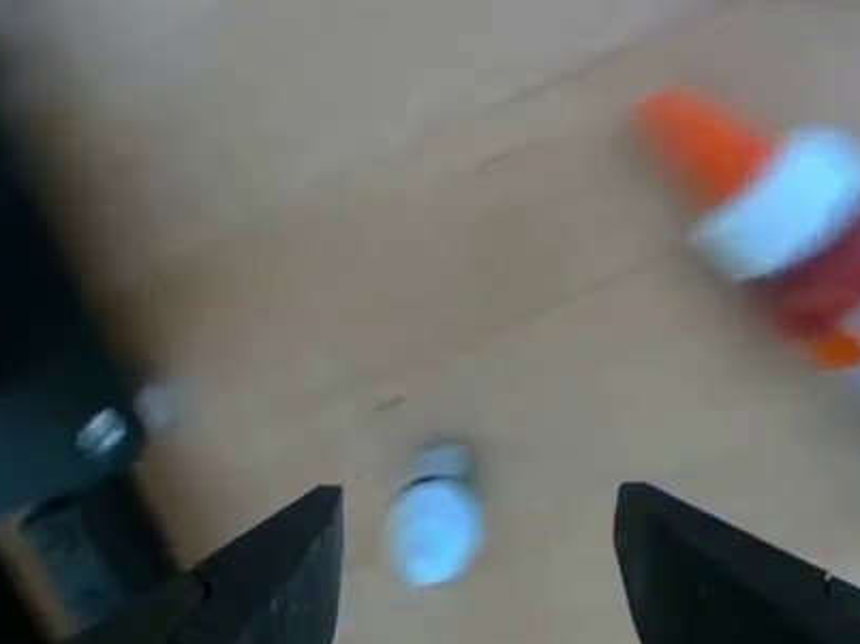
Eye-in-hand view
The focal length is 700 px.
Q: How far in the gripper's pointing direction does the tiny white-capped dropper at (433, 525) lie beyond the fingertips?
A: 1.3 inches along the approach axis.
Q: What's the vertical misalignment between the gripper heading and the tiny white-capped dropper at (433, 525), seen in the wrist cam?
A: 0.9 inches down relative to the gripper axis.
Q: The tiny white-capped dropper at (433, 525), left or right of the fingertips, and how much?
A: About 0.1 inches to the left, I think.
